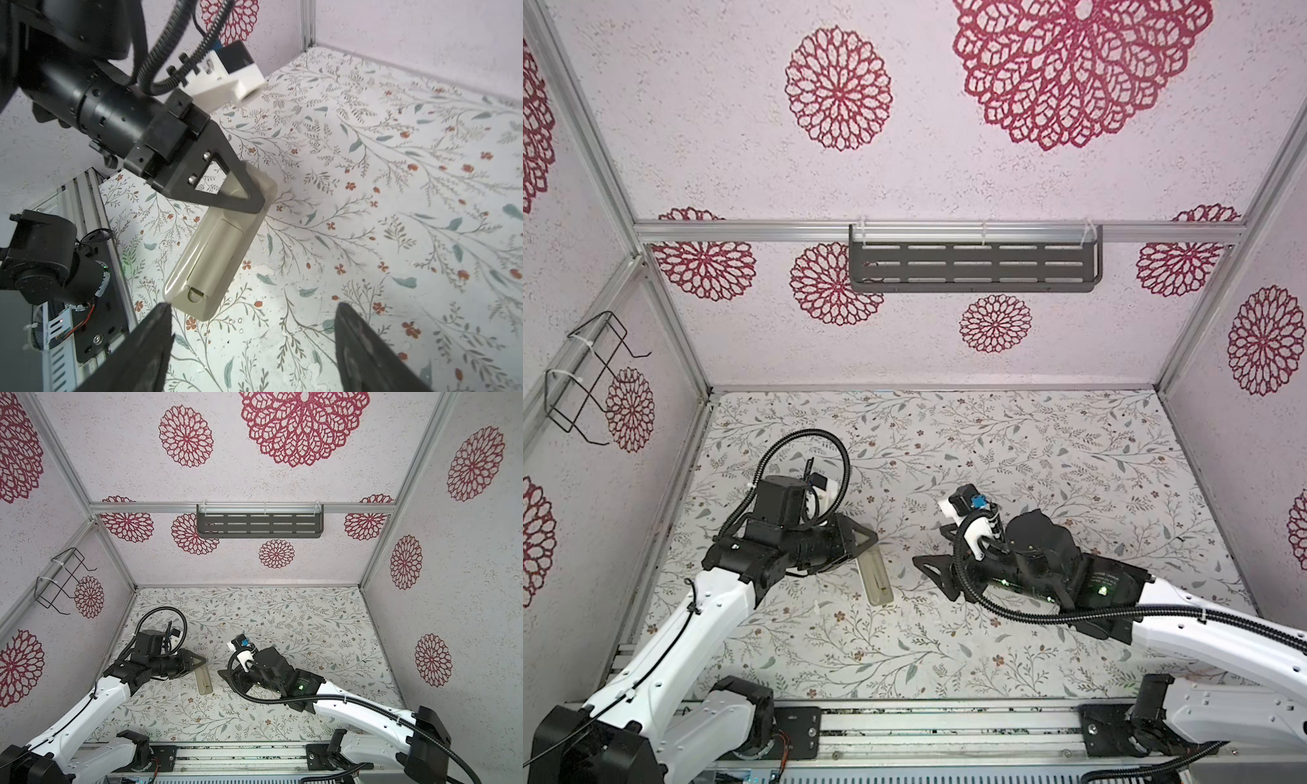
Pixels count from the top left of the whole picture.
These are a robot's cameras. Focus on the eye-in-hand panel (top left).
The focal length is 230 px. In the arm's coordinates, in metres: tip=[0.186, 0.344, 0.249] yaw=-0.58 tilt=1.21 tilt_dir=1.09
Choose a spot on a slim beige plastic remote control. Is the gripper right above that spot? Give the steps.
Slim beige plastic remote control: pixel (218, 247)
Going straight down, the gripper lands at: (304, 372)
Offset right in the image ≈ -0.046 m
Offset up in the image ≈ 0.068 m
Image right, in the arm's axes = (cos(yaw), sin(yaw)) = (cos(-0.58), sin(-0.58)) = (0.836, -0.548)
Image up, in the arm's axes = (-sin(yaw), cos(yaw)) = (0.548, 0.836)
Move = offset right · image right + offset up · image up = -0.046 · (0.836, -0.548) + 0.068 · (0.548, 0.836) = (-0.001, 0.082) m
Target = tip + move = (0.186, 0.344) + (-0.001, 0.082) = (0.185, 0.426) m
Distance to move = √((-0.001)² + 0.082²) = 0.082 m
Lined up (within 0.02 m)? 0.082 ≥ 0.02, so no
